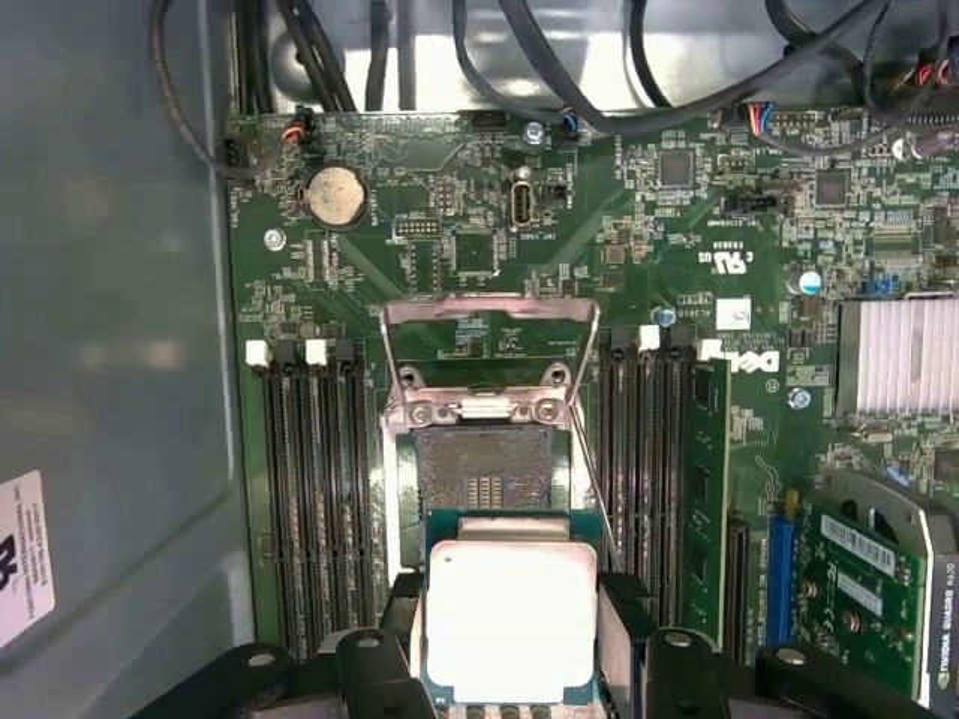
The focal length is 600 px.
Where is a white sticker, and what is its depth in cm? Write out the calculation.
Pixel: (27, 599)
Opposite edges: (27, 474), (27, 628)
Apparent size = 628 - 474 = 154 px
True size ≈ 3.1 cm
Distance = focal length * true size / apparent size = 600 * 3.1 / 154 = 12.1 cm
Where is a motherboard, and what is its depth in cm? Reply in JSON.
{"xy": [684, 330], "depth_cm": 20.6}
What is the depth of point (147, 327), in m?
0.163
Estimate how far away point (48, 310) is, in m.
0.121
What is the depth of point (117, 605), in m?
0.147
